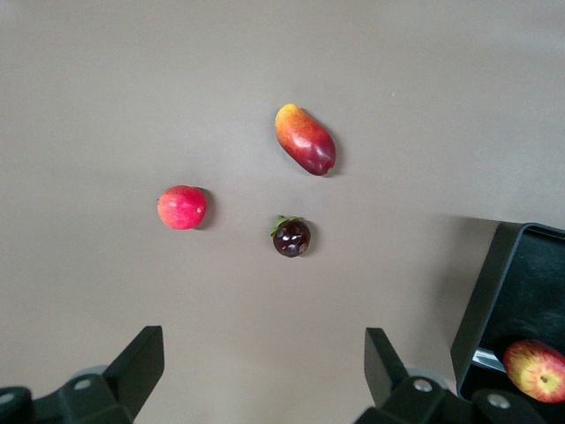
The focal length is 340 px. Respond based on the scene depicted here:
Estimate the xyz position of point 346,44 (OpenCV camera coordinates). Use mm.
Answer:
(94, -264, 524)

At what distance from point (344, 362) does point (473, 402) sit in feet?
1.699

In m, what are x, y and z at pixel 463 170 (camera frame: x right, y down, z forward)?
(0.261, -0.067, 0.498)

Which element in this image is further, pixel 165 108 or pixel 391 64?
pixel 165 108

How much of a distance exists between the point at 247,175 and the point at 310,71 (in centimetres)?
19.7

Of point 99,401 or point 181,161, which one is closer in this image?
point 99,401

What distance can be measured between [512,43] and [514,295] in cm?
35.5

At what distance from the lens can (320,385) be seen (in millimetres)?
592

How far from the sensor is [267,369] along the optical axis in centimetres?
61.6

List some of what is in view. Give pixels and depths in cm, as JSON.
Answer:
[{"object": "round pink fruit", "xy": [182, 207], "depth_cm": 55.8}, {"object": "mango", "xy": [305, 140], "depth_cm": 50.1}, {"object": "dark fruit", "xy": [291, 238], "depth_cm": 52.5}]

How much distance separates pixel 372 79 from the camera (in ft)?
1.702

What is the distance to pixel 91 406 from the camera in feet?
0.301

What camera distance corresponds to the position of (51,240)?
2.361ft

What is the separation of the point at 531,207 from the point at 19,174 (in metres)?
0.949

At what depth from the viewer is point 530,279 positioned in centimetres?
48.9

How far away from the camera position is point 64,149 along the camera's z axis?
68.6 centimetres

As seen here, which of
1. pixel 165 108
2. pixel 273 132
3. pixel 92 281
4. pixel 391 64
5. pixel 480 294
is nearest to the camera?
pixel 480 294

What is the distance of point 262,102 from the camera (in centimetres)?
56.8
